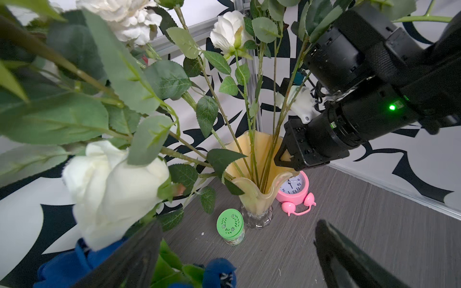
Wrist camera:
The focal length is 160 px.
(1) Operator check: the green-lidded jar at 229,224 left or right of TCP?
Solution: From what I can see, left.
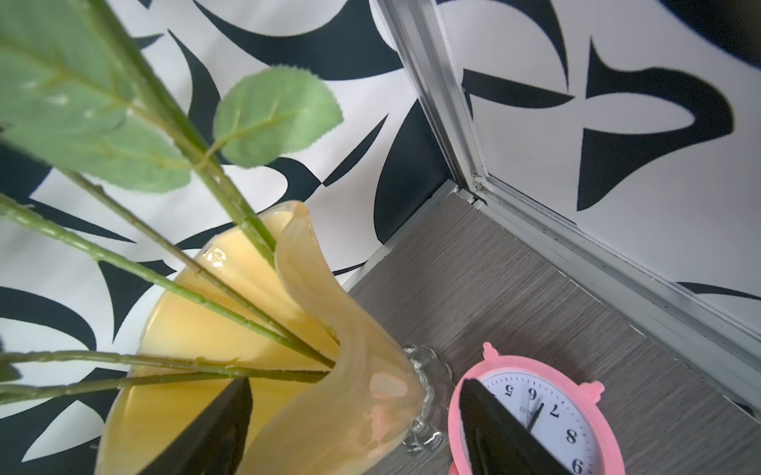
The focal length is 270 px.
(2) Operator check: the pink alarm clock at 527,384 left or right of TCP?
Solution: From what I can see, right.
